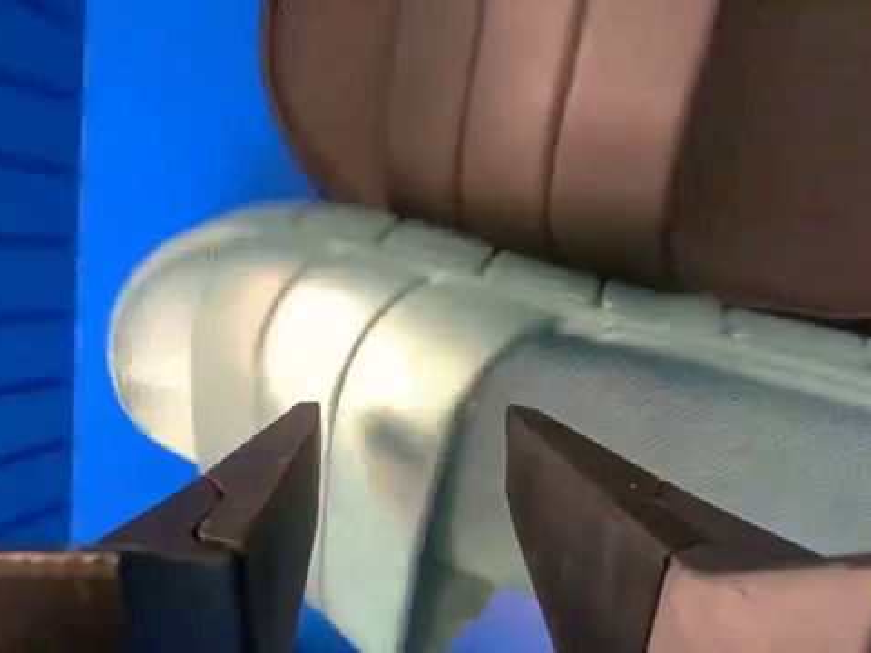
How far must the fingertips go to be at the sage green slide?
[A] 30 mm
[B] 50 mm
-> [A]
